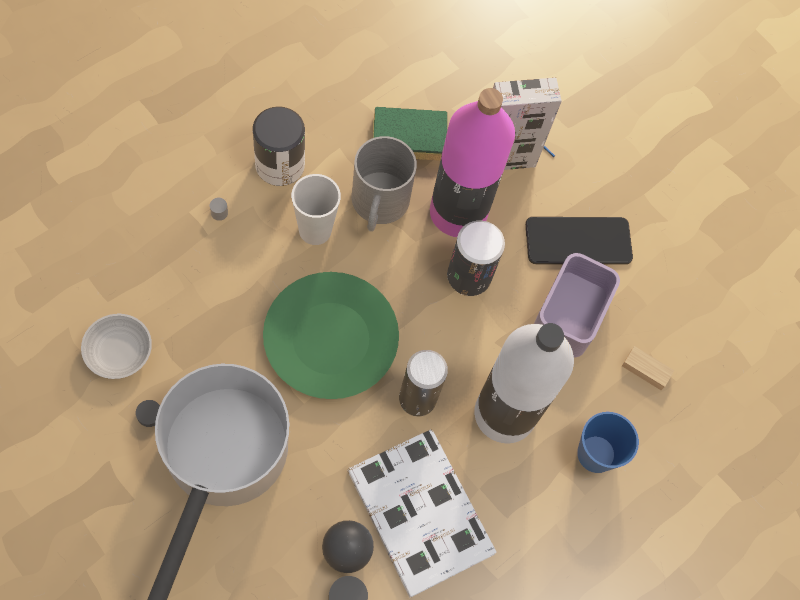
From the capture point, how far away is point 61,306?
1569 millimetres

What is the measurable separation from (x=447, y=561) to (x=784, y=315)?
2.067ft

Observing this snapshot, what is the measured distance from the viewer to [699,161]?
5.723ft

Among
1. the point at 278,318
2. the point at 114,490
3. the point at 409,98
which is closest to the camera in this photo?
the point at 114,490

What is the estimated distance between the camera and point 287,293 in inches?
62.34

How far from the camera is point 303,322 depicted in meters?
1.58

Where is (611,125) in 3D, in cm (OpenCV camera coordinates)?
(33.3, -27.4, 175.6)

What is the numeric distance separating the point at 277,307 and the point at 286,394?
124mm

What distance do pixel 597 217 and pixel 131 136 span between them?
2.336ft

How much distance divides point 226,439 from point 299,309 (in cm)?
21.2

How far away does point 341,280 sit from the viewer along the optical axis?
62.97 inches

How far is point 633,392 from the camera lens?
159.0 centimetres

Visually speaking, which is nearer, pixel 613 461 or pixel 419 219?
pixel 613 461

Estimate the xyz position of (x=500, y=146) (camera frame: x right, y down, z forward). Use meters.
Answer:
(0.130, -0.198, 1.441)

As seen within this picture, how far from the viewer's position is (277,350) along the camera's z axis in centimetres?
155.5

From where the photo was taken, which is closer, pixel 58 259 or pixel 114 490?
pixel 114 490

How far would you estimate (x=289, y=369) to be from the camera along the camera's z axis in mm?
1547
